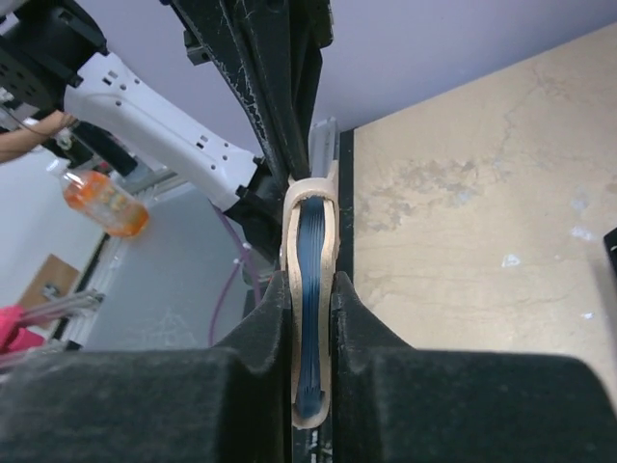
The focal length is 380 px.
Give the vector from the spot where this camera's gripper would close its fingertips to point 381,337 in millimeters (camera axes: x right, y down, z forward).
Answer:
(16, 6, -67)

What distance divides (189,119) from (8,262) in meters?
2.477

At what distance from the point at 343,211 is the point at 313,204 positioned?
1.411ft

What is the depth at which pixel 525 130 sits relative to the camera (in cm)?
48.1

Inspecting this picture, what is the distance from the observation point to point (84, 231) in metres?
2.696

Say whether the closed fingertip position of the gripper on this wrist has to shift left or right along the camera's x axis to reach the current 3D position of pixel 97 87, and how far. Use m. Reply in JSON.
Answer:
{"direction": "left", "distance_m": 0.209}

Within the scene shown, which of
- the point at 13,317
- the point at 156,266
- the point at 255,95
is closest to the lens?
the point at 255,95

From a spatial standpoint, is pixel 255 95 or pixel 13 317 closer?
pixel 255 95

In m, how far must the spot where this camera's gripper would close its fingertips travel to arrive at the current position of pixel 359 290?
0.327

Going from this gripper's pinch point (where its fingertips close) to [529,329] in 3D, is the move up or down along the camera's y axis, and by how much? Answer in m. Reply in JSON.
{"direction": "down", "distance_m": 0.069}

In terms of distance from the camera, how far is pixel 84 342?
69.7cm

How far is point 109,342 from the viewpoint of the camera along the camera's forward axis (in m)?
0.658

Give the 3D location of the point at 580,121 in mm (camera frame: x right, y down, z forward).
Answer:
(319, -138, 448)

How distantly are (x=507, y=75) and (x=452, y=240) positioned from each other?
29.9 cm

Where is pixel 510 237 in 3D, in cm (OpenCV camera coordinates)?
(21.1, 0.1, 40.7)

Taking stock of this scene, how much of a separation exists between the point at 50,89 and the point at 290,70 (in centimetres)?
31.1

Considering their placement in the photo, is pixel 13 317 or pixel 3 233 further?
pixel 3 233

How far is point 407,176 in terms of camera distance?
54.2 cm

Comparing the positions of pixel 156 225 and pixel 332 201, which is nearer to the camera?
pixel 332 201

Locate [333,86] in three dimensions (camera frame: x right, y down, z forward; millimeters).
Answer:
(32, -263, 662)

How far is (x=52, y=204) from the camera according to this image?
2.520 metres

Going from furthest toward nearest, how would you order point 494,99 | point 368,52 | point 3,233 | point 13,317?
point 3,233 → point 13,317 → point 368,52 → point 494,99

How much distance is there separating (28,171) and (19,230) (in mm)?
402

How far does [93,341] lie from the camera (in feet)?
2.255

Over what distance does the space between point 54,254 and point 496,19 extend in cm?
279.2

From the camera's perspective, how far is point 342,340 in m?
0.081

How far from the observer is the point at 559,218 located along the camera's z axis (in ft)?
1.285
